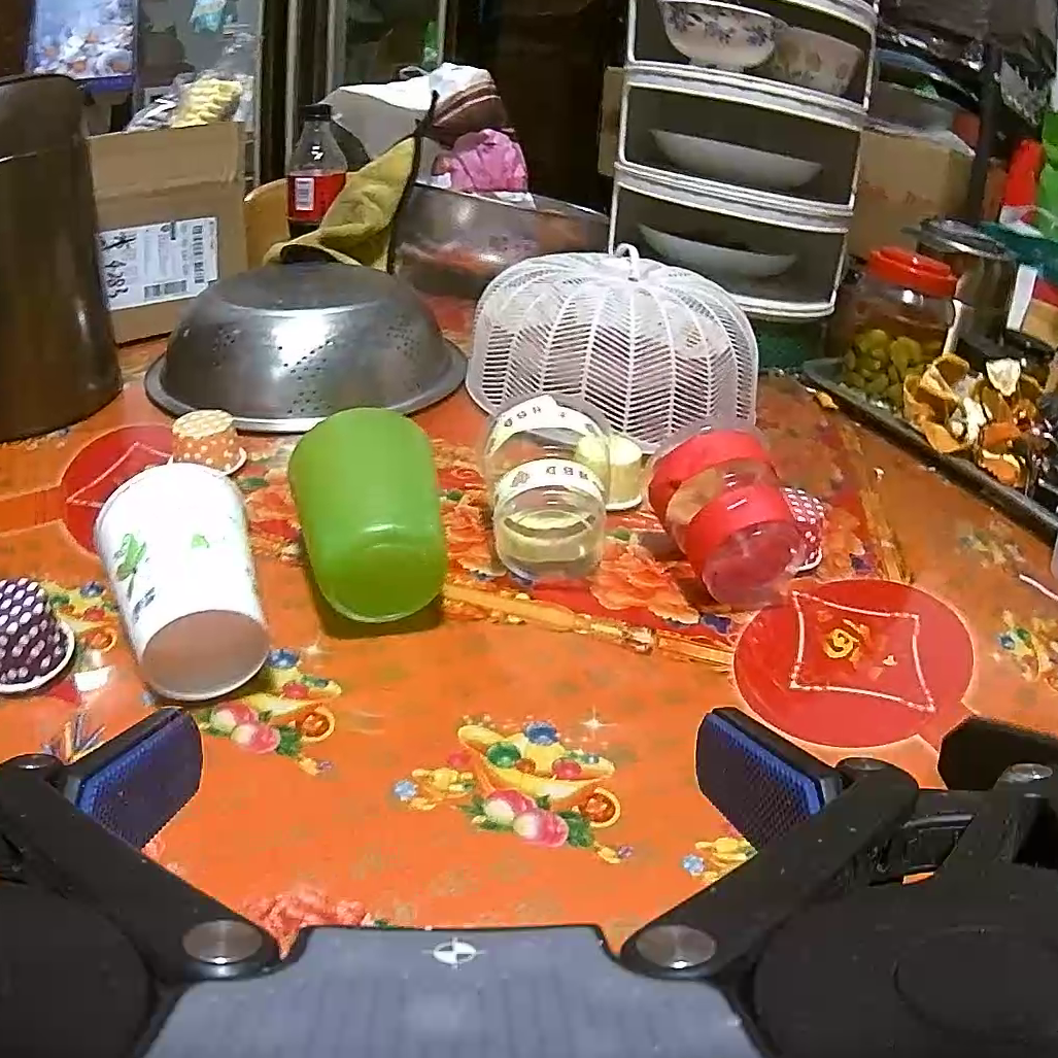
**Question:** From this photo, how wide is the green plastic cup at column 366, row 515? In centimetres, please.
**Answer:** 6

**Question:** Find which of the upturned metal colander and the taped label lies farther from the camera.
**Answer:** upturned metal colander

**Question:** How far is the orange patterned table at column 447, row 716 from me, looking through this camera? In centimetres, please.
**Answer:** 31

**Question:** Who's closer to the camera, the tiered dish rack or the white paper cup at column 179, row 577?
**Answer:** white paper cup

**Question:** quick check: the green plastic cup at column 366, row 515 or the brown pitcher closer to cam?
**Answer:** green plastic cup

